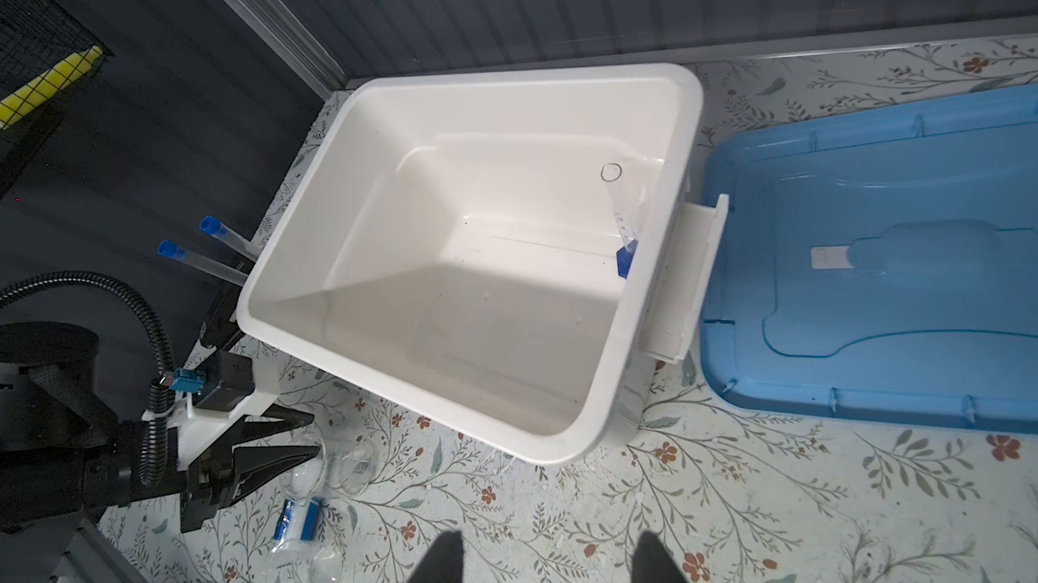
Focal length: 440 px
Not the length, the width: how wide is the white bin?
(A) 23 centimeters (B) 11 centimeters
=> (A) 23 centimeters
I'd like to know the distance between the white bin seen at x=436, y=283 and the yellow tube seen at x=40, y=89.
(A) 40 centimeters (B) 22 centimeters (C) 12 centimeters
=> (A) 40 centimeters
